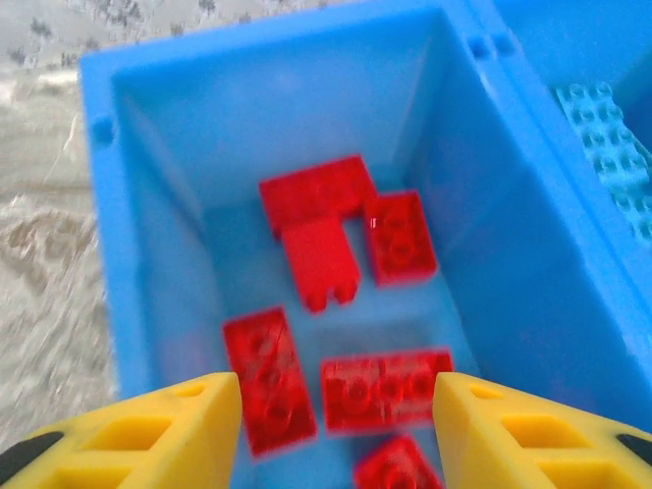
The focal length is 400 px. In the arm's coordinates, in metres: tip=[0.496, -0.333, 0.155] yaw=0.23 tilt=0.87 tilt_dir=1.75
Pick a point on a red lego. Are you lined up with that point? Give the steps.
Red lego: at (277, 408)
Spot straight below the gripper: (325, 409)
Gap right in the image: about -0.023 m
Gap up in the image: about 0.000 m
Image right, in the arm's axes = (cos(yaw), sin(yaw)) = (cos(0.23), sin(0.23)) = (0.974, 0.228)
Image up, in the arm's axes = (-sin(yaw), cos(yaw)) = (-0.228, 0.974)
Move = gap right * image right + gap up * image up = -0.023 * (0.974, 0.228) + 0.000 * (-0.228, 0.974) = (-0.022, -0.005) m
New position = tip + move = (0.496, -0.333) + (-0.022, -0.005) = (0.474, -0.338) m
Length of the move = sqrt((-0.022)^2 + (-0.005)^2) = 0.023 m
Lined up (within 0.02 m)? 0.023 >= 0.02, so no
